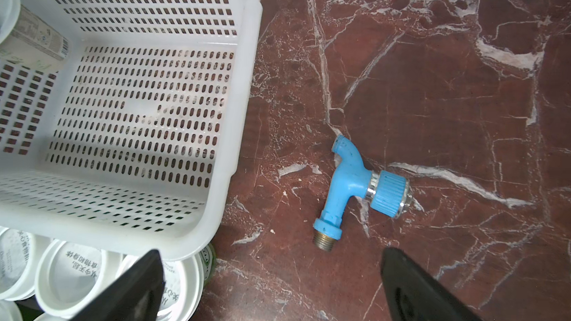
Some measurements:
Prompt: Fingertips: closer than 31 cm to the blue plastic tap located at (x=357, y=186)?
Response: yes

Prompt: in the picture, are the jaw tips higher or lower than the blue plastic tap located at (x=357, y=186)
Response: lower

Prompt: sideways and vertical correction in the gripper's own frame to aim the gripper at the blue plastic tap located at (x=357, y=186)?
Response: right 8.4 cm; down 6.2 cm

